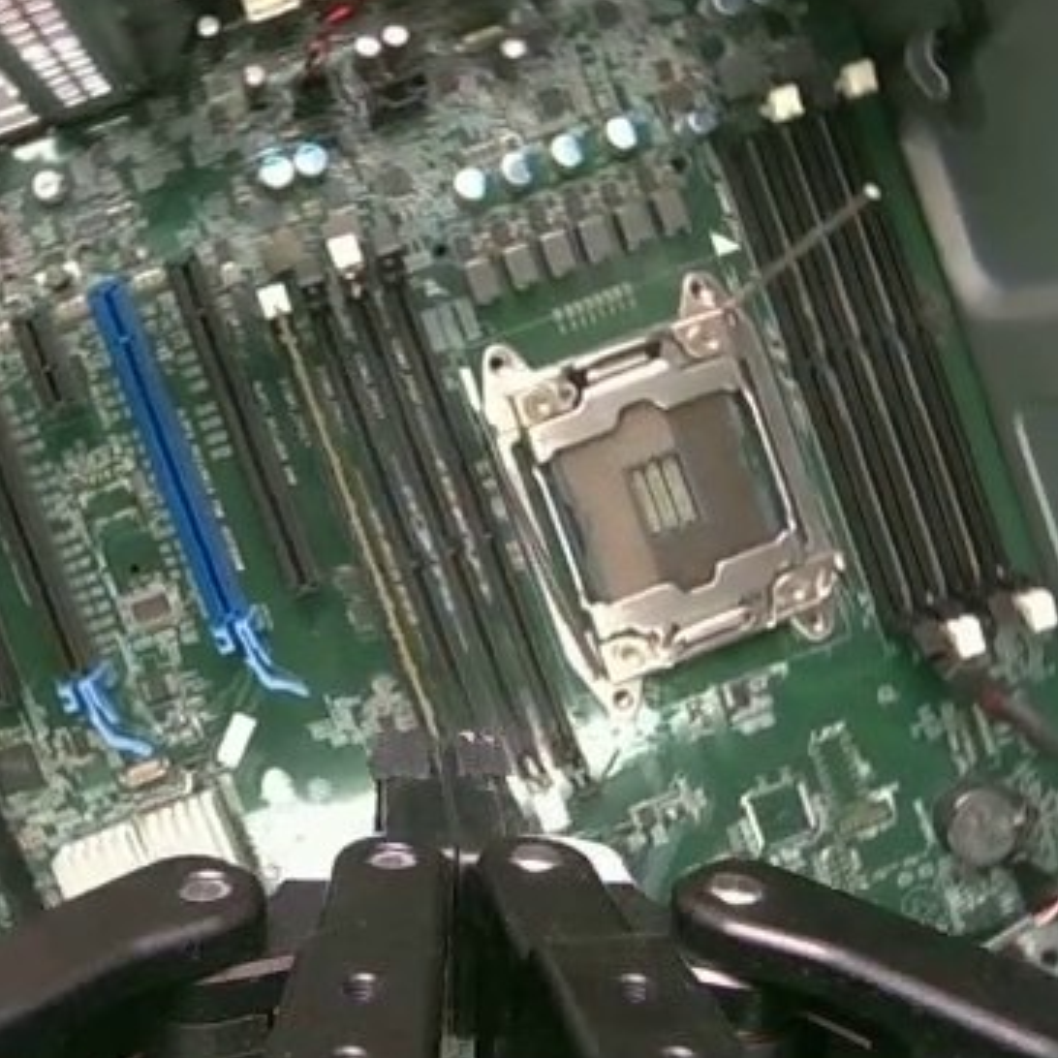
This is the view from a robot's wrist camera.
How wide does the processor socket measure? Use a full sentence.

The processor socket measures 7.6 cm across.

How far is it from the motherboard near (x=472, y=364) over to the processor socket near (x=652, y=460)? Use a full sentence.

A straight line from the motherboard near (x=472, y=364) to the processor socket near (x=652, y=460) would be 5.4 cm long.

